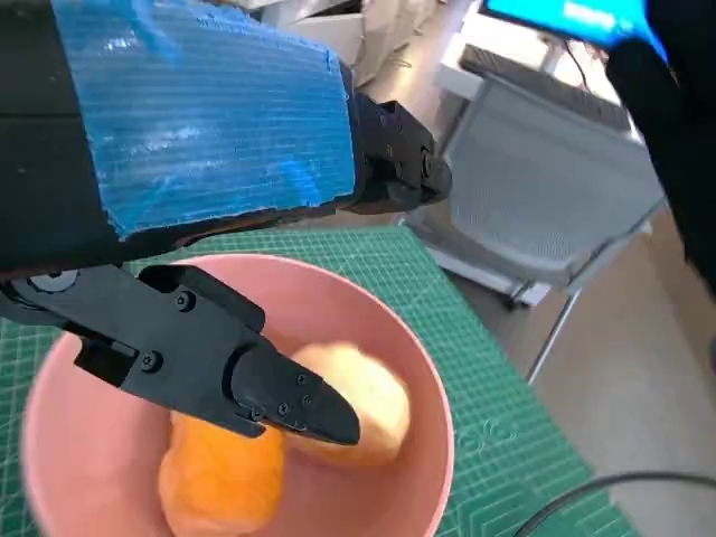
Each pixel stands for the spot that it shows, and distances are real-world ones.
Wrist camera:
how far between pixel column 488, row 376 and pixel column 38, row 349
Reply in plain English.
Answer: roughly 13.8 inches
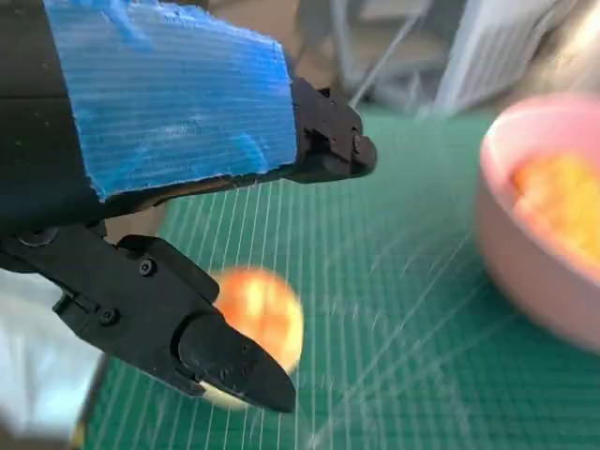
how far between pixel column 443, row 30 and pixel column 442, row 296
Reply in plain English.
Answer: roughly 59.9 inches
